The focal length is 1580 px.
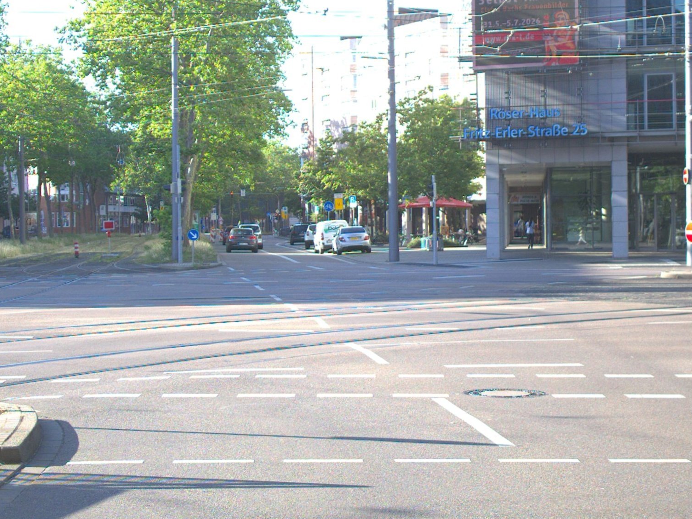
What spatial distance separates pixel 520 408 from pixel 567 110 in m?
49.9

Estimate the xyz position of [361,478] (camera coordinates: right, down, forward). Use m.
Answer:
(0.09, 1.31, 9.50)

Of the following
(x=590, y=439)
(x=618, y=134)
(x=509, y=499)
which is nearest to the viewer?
(x=509, y=499)

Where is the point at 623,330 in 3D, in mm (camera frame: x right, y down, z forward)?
(3906, 998, 22291)

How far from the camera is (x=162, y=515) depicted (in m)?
8.41

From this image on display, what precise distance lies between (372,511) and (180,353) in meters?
11.0

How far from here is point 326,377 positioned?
16114mm

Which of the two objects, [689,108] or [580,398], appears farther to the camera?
[689,108]

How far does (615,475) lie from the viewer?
9950 millimetres

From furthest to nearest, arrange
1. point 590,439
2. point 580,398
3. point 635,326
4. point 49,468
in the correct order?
1. point 635,326
2. point 580,398
3. point 590,439
4. point 49,468

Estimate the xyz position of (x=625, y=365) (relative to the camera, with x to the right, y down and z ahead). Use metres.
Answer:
(3.07, 1.15, 17.35)

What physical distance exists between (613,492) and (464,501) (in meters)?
0.96

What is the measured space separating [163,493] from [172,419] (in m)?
3.48

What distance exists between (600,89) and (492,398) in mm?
50255

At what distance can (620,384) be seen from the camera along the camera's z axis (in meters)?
15.4

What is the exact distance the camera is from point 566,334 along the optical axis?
21569mm

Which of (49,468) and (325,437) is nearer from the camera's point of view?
(49,468)

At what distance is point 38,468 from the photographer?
10.1 m

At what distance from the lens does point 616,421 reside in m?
12.6

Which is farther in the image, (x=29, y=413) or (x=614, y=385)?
(x=614, y=385)

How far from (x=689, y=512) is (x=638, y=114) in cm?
5540

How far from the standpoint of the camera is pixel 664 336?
2113 centimetres

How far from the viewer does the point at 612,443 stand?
1143 cm
